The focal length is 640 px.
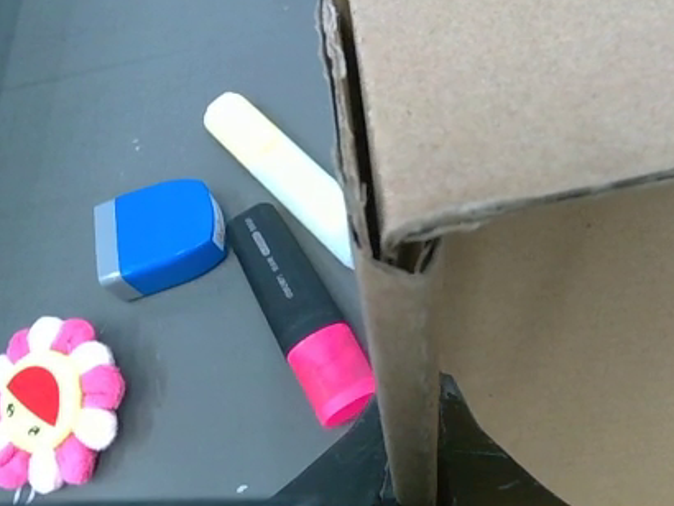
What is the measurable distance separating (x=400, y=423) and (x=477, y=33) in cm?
4.7

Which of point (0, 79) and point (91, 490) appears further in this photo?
point (0, 79)

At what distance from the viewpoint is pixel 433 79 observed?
73mm

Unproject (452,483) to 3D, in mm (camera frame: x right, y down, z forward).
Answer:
(15, 30, 81)

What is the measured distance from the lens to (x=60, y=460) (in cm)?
25.5

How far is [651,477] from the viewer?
0.17m

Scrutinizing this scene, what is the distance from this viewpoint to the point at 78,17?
409 mm

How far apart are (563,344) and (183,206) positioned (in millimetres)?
191

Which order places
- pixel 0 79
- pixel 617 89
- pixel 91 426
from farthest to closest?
pixel 0 79 > pixel 91 426 > pixel 617 89

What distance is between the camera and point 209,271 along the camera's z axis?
0.960ft

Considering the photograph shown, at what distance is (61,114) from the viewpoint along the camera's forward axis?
37.1 centimetres

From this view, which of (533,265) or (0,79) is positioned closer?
(533,265)

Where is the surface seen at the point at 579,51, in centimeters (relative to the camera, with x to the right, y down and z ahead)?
(2.7, -2.3, 7.2)

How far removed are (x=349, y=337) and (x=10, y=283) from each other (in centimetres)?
17.7

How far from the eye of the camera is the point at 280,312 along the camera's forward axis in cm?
25.6

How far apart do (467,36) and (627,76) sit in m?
0.02

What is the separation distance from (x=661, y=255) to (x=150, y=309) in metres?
0.22

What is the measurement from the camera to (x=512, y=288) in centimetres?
13.6

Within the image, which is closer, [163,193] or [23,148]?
[163,193]

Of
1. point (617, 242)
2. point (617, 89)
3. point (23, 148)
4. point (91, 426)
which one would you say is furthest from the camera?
point (23, 148)

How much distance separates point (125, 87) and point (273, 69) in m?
0.08

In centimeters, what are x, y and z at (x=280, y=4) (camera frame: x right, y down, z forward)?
(-3.0, -13.4, 36.6)

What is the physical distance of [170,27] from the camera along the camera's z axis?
38.2cm
